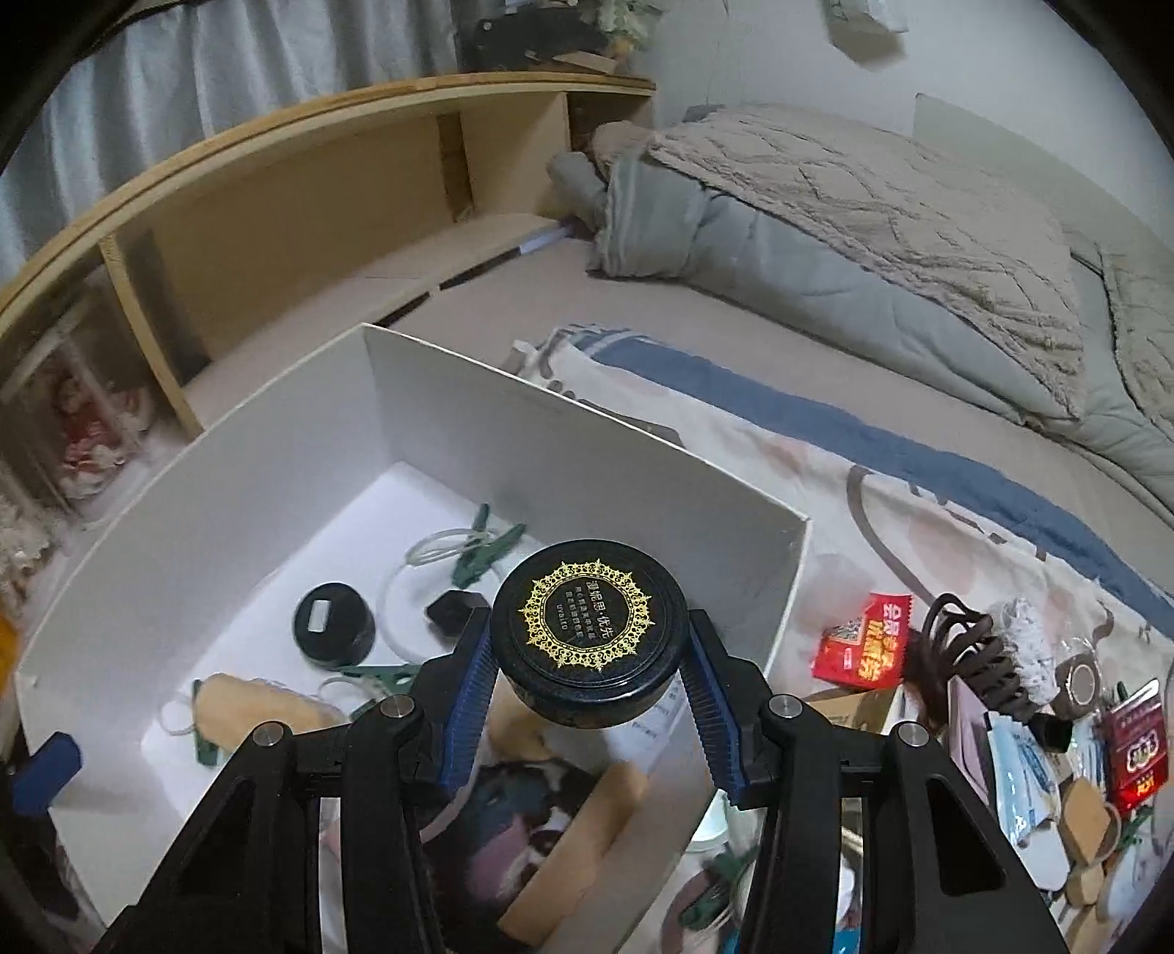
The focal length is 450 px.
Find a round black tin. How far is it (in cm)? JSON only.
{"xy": [588, 624], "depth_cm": 10.3}
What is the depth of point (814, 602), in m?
0.21
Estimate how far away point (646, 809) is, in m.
0.15
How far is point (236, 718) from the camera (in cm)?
15.1
